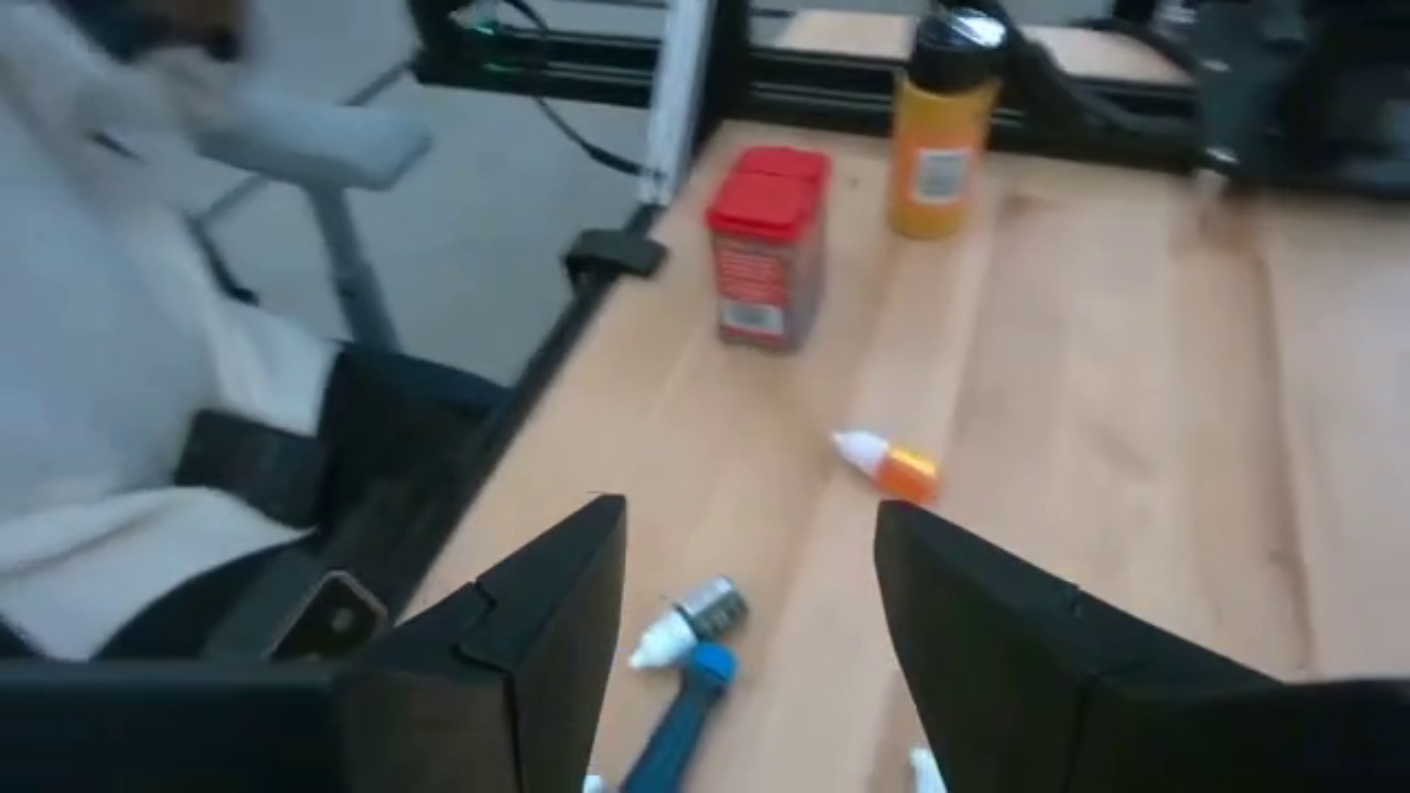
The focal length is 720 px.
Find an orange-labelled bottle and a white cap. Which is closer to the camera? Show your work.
Orange-labelled bottle: at (948, 84), depth ≈ 34.8 cm
White cap: at (668, 639), depth ≈ 26.3 cm
Comparison: 26.3 < 34.8
Closer: white cap
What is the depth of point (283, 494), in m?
0.570
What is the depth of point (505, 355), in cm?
151.1
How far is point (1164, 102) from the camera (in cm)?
44.8
